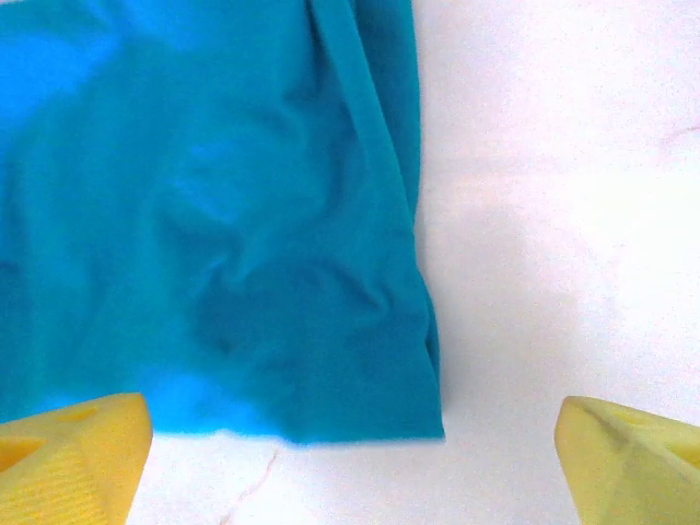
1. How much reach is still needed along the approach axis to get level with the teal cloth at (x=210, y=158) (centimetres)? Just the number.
10.2
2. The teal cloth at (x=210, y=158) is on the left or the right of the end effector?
left
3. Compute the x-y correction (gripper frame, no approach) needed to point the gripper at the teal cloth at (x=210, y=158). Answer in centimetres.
left: 5.7; up: 3.3
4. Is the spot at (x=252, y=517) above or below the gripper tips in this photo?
below
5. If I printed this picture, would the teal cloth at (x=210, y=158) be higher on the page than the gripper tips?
yes
